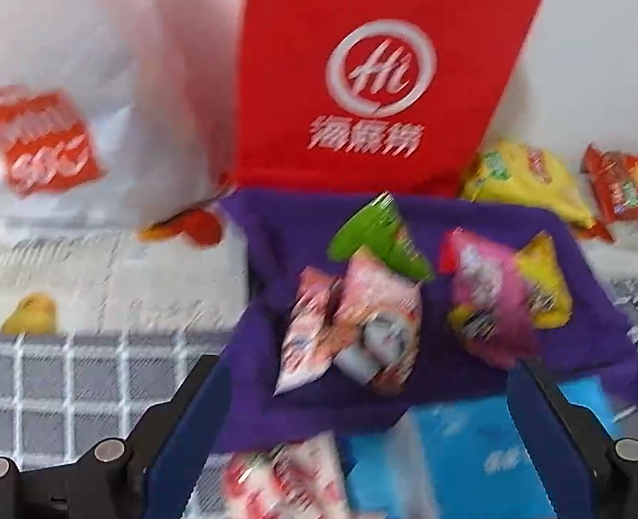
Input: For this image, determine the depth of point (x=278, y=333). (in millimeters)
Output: 294 mm
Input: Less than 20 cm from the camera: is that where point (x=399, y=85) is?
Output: no
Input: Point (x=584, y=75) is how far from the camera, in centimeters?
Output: 46.3 cm
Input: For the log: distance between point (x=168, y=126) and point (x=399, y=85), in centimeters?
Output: 18.9 cm
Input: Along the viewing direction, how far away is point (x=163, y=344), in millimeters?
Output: 297 mm
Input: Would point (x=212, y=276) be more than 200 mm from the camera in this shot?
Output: yes
